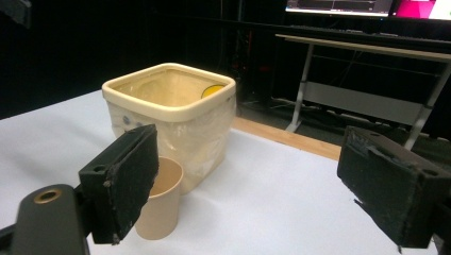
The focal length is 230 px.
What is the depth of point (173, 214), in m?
0.281
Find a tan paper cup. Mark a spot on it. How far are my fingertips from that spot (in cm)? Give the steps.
Where the fingertips would meet: at (243, 140), depth ≈ 11.2 cm
Tan paper cup: at (155, 224), depth ≈ 26.9 cm
Forward = object depth - fingertip depth = 26.9 - 11.2 = 15.7 cm
Right of the fingertips ≈ -9.0 cm
Down from the fingertips ≈ 10.8 cm
Distance = sqrt(forward^2 + right^2 + down^2) = sqrt(15.7^2 + (-9.0)^2 + 10.8^2) = 21.1 cm
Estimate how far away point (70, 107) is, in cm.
59.0
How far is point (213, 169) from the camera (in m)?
0.404
